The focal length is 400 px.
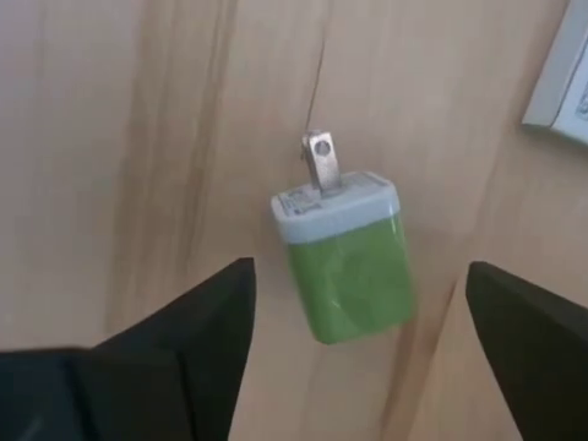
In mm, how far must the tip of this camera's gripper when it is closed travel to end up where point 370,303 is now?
6

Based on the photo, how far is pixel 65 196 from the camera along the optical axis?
4.56 inches

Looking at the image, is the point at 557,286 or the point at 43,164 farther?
the point at 557,286

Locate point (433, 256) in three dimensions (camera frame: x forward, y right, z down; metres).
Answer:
(0.140, 0.050, 0.013)

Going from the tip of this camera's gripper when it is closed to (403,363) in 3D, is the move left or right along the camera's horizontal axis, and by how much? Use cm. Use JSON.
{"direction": "right", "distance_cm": 2.3}

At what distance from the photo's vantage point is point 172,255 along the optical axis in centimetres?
12.5

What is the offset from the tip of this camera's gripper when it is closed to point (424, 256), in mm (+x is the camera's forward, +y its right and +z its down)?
(31, 28, -5)

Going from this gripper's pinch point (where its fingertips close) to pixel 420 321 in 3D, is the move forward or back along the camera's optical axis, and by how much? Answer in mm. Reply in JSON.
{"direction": "forward", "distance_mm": 39}

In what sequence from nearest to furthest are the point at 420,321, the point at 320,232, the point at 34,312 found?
the point at 320,232 < the point at 34,312 < the point at 420,321

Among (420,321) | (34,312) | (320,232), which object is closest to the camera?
(320,232)

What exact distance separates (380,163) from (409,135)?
0.52 inches

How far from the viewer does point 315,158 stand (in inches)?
4.44

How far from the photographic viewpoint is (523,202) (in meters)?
0.14

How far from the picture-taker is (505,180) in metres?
0.14

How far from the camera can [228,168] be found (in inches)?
4.74

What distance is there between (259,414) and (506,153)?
129 millimetres

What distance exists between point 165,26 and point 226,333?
0.267 ft

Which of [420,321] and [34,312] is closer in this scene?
[34,312]

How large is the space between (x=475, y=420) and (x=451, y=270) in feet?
0.25

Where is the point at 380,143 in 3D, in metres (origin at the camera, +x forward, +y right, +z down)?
(0.126, 0.028, -0.025)

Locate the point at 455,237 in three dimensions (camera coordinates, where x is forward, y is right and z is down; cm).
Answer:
(13.9, 5.8, 0.6)

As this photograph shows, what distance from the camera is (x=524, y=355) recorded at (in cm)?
7.3

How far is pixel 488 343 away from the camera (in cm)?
8.6

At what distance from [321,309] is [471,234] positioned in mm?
70

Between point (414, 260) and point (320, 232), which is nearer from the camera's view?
point (320, 232)

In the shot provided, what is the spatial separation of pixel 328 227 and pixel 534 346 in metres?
0.05

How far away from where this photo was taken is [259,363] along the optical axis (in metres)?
0.14
